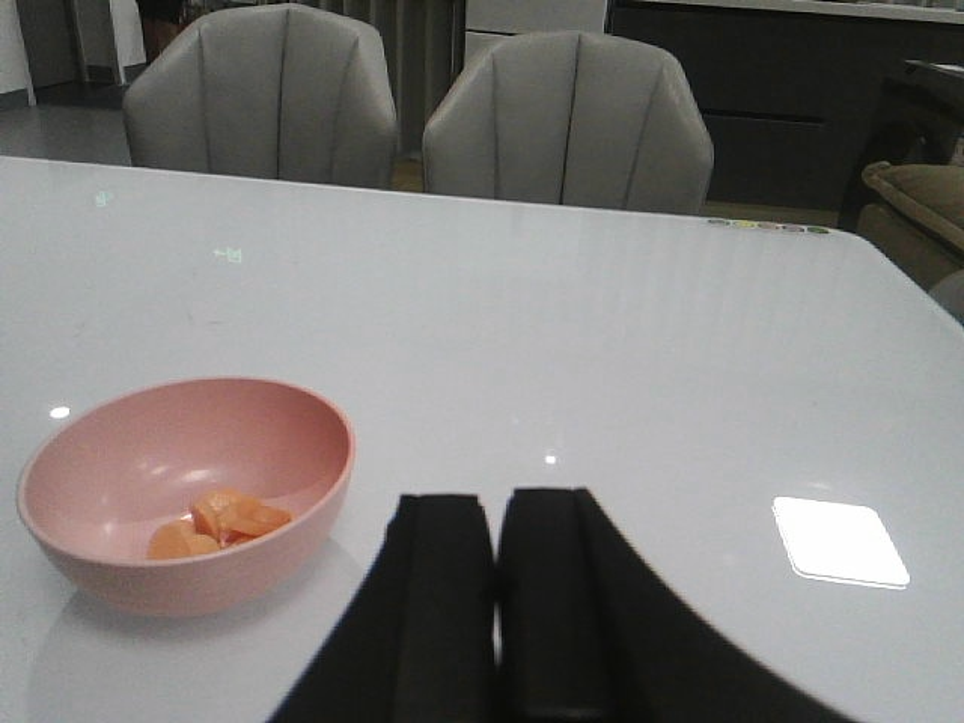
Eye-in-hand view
Q: How far should I advance the hand so its fingertips are level with the pink bowl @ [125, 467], in centimeters? No need to be exact. Tell me briefly.
A: 21 cm ahead.
Q: Relative to my fingertips, how far to the side is the pink bowl, in centimeters? No need to be exact. Tell me briefly.
A: Should be 17 cm to the left.
